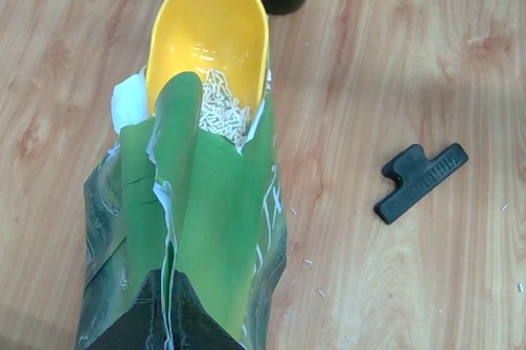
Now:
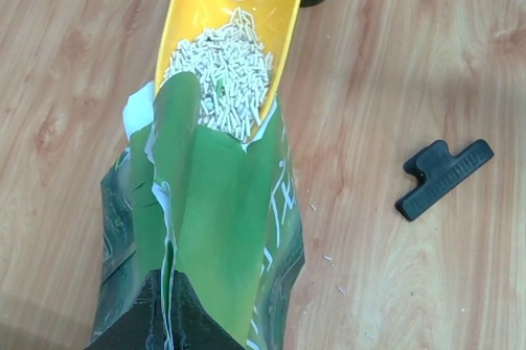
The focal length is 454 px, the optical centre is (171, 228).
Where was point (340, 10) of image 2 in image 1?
[318, 19]
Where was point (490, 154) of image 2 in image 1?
[465, 157]
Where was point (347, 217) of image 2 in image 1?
[327, 221]
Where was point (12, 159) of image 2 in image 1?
out of view
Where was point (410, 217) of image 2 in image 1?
[388, 220]
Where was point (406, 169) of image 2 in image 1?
[383, 173]
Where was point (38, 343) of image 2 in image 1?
[20, 349]
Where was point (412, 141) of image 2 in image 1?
[389, 146]
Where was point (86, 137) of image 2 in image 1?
[68, 144]
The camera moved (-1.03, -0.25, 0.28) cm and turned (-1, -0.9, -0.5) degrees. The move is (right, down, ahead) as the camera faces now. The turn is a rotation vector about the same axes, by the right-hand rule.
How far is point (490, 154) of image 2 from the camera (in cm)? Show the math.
Same point in image 1: (465, 157)
Lens distortion: too large to triangulate
Depth ≈ 40.4 cm
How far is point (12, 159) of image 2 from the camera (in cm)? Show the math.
Same point in image 1: out of view, so can't triangulate
Depth ≈ 48.0 cm
